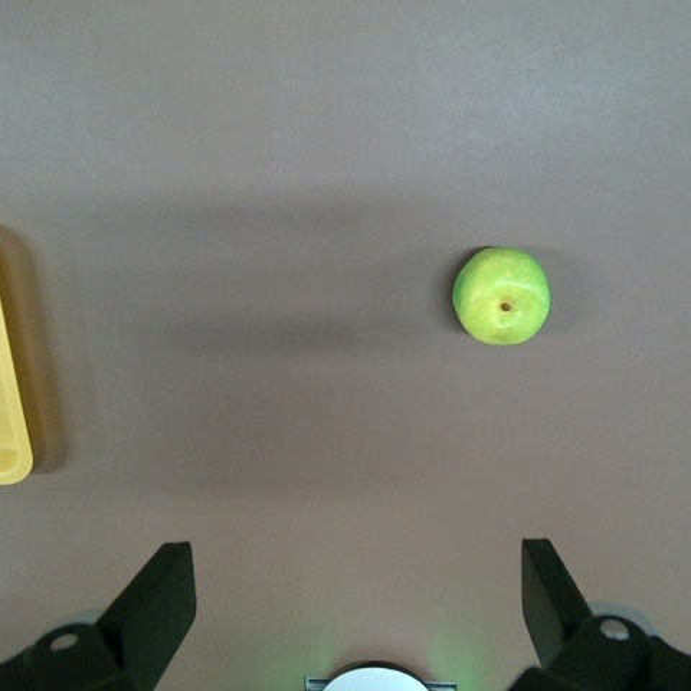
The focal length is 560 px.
Input: From the viewpoint of someone looking back toward the camera, is the apple on their left or right?
Output: left
Input: To move the apple toward the middle of the image, do I slide it left or right?
Output: left
